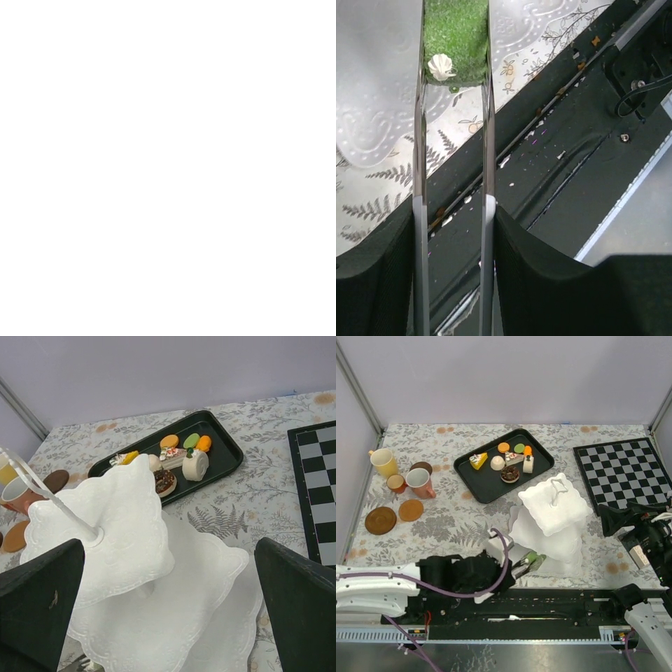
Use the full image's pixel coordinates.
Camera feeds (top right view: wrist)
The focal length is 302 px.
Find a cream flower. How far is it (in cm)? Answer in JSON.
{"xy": [442, 66], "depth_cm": 16.5}
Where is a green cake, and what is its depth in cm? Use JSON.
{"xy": [460, 28], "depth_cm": 16.0}
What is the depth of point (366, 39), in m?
0.227
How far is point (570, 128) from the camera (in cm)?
29.1
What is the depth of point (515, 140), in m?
0.274
